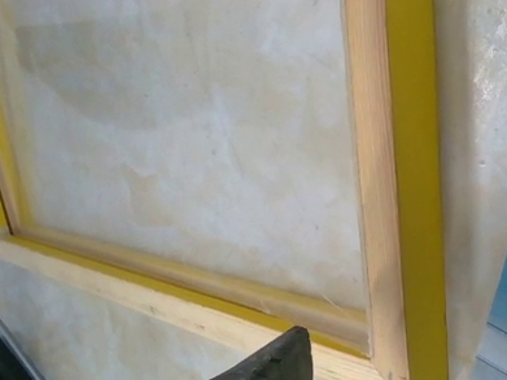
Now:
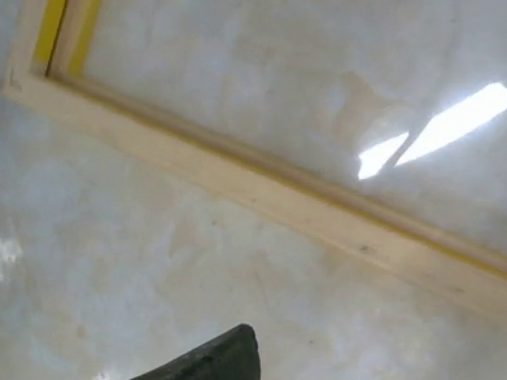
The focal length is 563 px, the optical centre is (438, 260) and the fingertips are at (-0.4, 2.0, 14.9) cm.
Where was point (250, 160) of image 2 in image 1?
[98, 258]
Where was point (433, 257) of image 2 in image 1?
[182, 304]
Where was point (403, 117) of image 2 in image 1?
[159, 187]
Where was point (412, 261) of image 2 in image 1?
[174, 311]
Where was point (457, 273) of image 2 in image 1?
[195, 313]
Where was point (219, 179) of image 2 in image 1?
[82, 281]
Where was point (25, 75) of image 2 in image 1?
out of view
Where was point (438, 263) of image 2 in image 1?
[186, 308]
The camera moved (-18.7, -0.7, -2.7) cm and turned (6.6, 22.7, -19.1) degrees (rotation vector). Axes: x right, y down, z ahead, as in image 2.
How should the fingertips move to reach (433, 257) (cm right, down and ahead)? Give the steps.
Same point in image 1: (182, 304)
Lens distortion: small
Without the rotation = (182, 304) rotated by (-6.6, -22.7, 19.1) degrees = (-182, 233)
Disparity in x = -182 - 433 = -615 px
Pixels from centre = -182 - 438 = -620 px
Depth = (focal length · move right - pixels from centre · move ahead) / disparity = (563 · (-18.7) - (-620) · (-2.7)) / (-615) = (-10528.1 - 1674) / (-615) = -12202.1 / (-615) = 19.8 cm
Right of the camera = (x - centre x) · depth / focal length = (433 - 438) · 19.8 / 563 = -0.2 cm
Down from the camera = (y - centre y) · depth / focal length = (257 - 260) · 19.8 / 563 = -0.1 cm
From the fingertips = (right, down, depth) - fingertips = (-0.2, -0.1, 19.8) - (-0.4, 2.0, 14.9) = (0.2, -2.1, 4.9) cm
Would closing now pinch that exact spot? no
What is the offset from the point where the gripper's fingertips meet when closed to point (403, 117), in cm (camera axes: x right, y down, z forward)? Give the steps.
Same point in image 1: (159, 187)
Lens distortion: small
Without the rotation = (159, 187) rotated by (-6.6, -22.7, 19.1) degrees = (-145, 79)
Disparity in x = -145 - 403 = -548 px
Pixels from centre = -145 - 438 = -583 px
Depth = (focal length · move right - pixels from centre · move ahead) / disparity = (563 · (-18.7) - (-583) · (-2.7)) / (-548) = (-10528.1 - 1574.1) / (-548) = -12102.2 / (-548) = 22.1 cm
Right of the camera = (x - centre x) · depth / focal length = (403 - 438) · 22.1 / 563 = -1.4 cm
Down from the camera = (y - centre y) · depth / focal length = (117 - 260) · 22.1 / 563 = -5.6 cm
From the fingertips = (right, down, depth) - fingertips = (-1.4, -5.6, 22.1) - (-0.4, 2.0, 14.9) = (-1.0, -7.6, 7.2) cm
Would closing now pinch that exact spot? no
